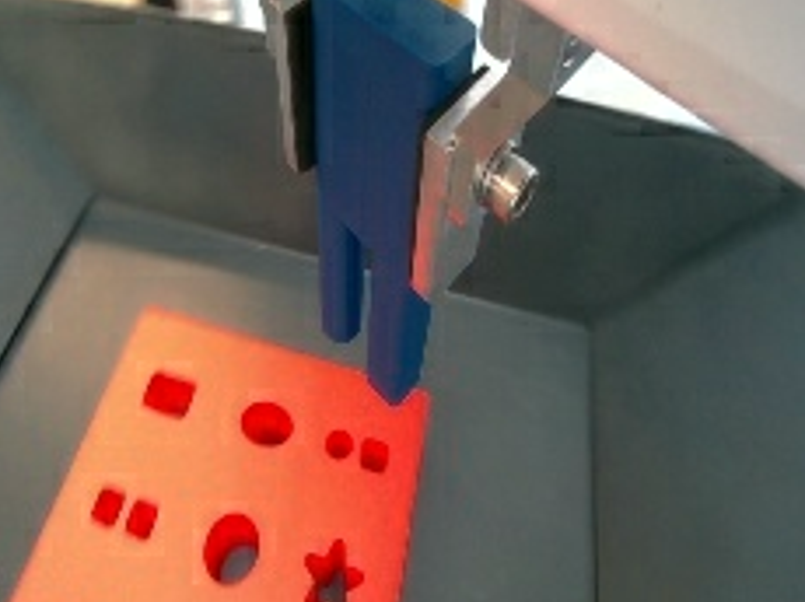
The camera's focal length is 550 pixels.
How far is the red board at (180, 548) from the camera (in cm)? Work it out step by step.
Physical size ≈ 23.1 cm
Edges: (44, 528), (401, 581)
Size in the image = √((401 - 44)² + (581 - 528)²) = 361 px
Distance = focal length × physical size / size in the image = 550 × 23.1 / 361 = 35.2 cm
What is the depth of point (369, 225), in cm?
14.6
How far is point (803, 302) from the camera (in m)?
0.352
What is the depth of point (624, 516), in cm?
39.1
